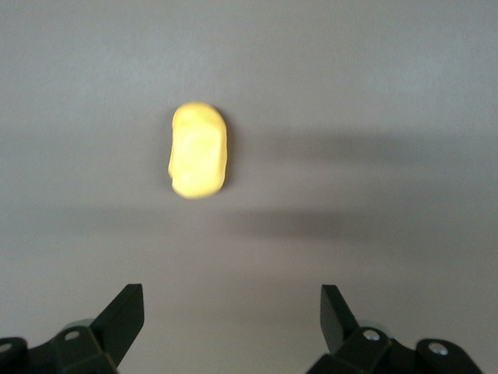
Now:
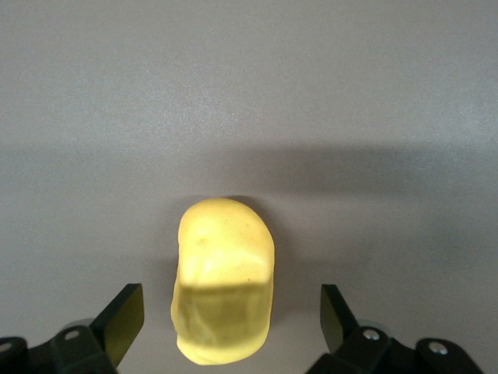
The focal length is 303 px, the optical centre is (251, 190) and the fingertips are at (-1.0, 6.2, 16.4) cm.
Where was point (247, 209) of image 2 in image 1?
[214, 111]
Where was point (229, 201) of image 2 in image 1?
[205, 104]
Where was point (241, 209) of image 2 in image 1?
[211, 109]
